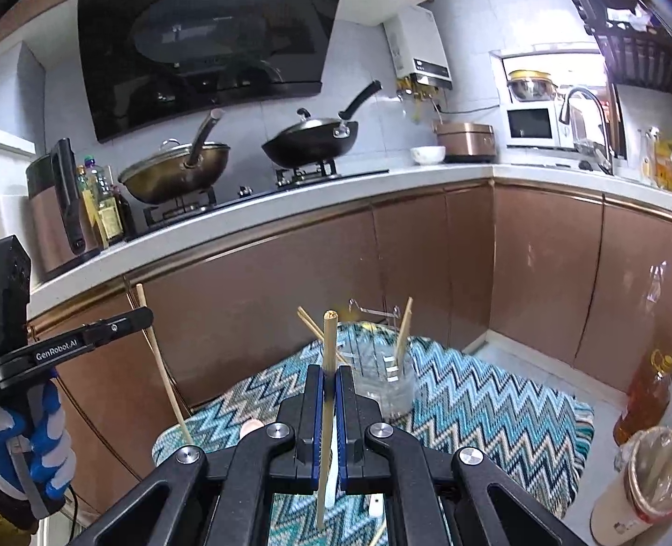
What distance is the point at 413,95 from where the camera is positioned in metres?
1.331

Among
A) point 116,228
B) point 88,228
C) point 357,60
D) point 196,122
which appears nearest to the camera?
point 88,228

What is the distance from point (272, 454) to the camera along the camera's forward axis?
0.065m

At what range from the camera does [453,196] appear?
83.4cm

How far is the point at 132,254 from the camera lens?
42.1 centimetres

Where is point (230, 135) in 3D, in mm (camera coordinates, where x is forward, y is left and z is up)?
(966, 397, 536)

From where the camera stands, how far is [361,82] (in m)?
1.190

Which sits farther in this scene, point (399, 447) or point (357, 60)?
point (357, 60)

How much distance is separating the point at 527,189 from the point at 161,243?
3.534 ft

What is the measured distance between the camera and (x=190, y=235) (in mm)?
475

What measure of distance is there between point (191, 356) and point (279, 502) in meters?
0.348

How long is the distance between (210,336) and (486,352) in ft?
3.756

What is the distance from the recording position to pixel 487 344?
118.5 cm

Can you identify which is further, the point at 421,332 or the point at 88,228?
the point at 421,332

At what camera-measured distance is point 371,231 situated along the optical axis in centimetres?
69.2

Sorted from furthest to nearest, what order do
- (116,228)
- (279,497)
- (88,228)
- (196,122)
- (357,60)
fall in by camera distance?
(357,60), (196,122), (116,228), (88,228), (279,497)

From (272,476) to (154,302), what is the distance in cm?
51.7

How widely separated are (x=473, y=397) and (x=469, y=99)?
162.3 centimetres

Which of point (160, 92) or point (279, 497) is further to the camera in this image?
point (160, 92)

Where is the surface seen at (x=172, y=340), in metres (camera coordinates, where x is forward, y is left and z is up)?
(0.494, 0.324, -0.127)

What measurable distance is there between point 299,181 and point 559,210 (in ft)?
2.832

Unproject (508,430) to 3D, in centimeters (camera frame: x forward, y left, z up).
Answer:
(33.0, -26.4, -23.0)

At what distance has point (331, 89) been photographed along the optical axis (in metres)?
1.129
